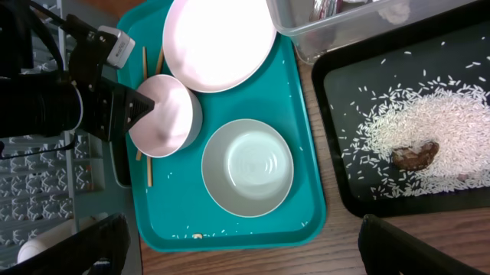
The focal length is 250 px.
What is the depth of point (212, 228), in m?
0.368
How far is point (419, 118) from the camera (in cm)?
27.1
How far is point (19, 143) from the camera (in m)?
0.527
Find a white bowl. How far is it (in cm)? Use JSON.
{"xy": [247, 168], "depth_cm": 34.5}
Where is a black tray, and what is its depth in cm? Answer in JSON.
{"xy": [460, 24], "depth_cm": 25.3}
